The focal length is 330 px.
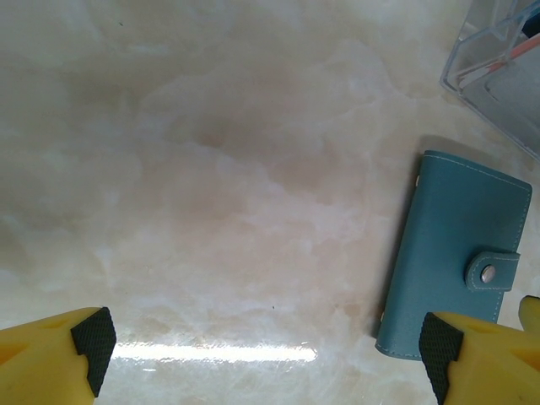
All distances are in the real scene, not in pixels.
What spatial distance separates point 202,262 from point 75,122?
0.231 feet

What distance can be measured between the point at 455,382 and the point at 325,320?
0.292ft

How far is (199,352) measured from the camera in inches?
5.65

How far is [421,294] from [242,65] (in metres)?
0.14

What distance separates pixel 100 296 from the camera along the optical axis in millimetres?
126

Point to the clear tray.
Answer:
(494, 72)

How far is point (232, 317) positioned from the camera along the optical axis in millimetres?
147

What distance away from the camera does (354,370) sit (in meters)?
0.18

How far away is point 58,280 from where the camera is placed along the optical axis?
0.395ft

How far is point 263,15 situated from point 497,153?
154mm

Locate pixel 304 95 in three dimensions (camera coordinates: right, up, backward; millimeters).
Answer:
(17, 48, -144)

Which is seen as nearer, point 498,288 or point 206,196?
point 206,196

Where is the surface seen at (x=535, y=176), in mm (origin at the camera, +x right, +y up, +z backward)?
(169, 18, -205)

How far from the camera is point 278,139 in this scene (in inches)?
5.61

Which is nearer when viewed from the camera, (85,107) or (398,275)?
(85,107)

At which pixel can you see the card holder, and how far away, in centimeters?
(451, 253), 17.0 centimeters

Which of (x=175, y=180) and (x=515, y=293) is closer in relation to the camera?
(x=175, y=180)

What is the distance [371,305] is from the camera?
17.3cm

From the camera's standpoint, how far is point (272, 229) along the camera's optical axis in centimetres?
14.7
